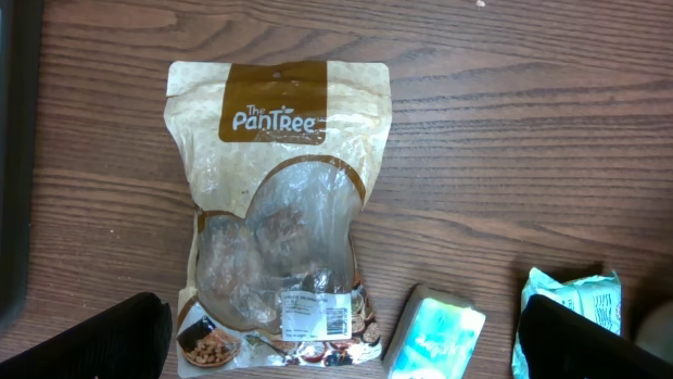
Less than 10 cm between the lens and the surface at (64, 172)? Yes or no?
No.
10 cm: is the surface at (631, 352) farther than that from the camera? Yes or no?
No.
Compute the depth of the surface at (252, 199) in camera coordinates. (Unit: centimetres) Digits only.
22.9
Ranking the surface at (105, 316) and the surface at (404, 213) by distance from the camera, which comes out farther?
surface at (404, 213)
